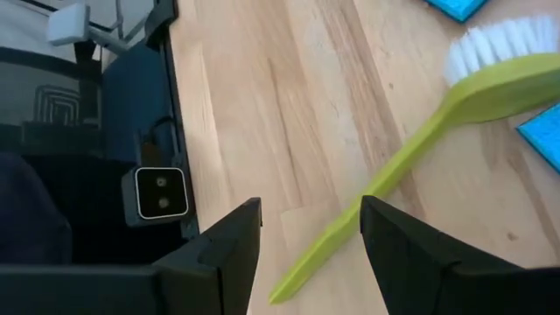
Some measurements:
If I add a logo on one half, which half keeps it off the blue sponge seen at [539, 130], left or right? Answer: left
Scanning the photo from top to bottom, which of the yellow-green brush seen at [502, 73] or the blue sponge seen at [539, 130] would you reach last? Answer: the blue sponge
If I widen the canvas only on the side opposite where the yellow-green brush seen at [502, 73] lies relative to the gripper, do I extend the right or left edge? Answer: left
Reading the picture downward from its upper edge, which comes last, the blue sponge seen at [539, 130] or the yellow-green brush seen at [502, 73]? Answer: the blue sponge
